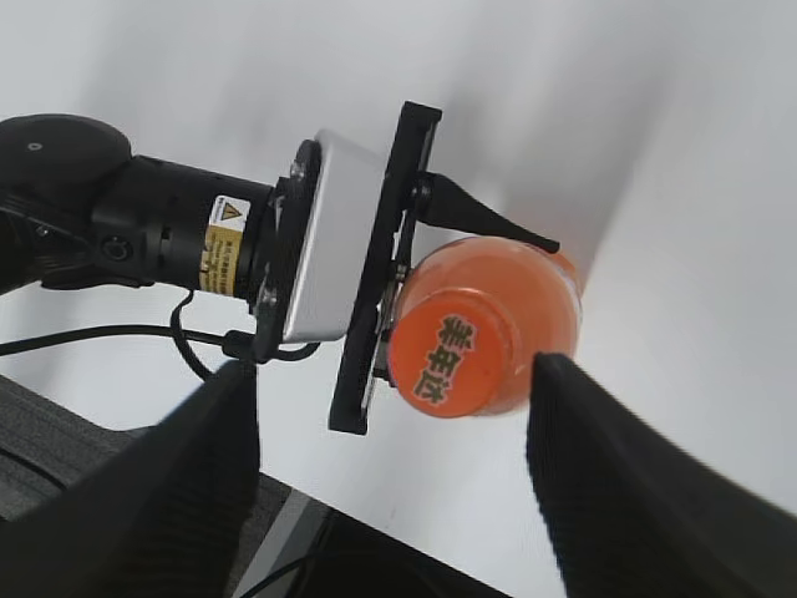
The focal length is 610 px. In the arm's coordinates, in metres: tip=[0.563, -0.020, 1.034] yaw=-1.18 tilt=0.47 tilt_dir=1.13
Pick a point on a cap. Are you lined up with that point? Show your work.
Cap: at (451, 353)
Where the gripper would land: (429, 373)
Offset right in the image ≈ 0.005 m
Offset up in the image ≈ 0.005 m
Image right, in the arm's axes = (cos(yaw), sin(yaw)) = (cos(-1.18), sin(-1.18)) = (0.381, -0.925)
Image up, in the arm's axes = (-sin(yaw), cos(yaw)) = (0.925, 0.381)
Move = offset right * image right + offset up * image up = 0.005 * (0.381, -0.925) + 0.005 * (0.925, 0.381) = (0.007, -0.003) m
Goal = tip + move = (0.563, -0.020) + (0.007, -0.003) = (0.570, -0.023) m
Distance to move = sqrt(0.007^2 + (-0.003)^2) = 0.008 m
Lined up (within 0.02 m)? 0.008 < 0.02, so yes
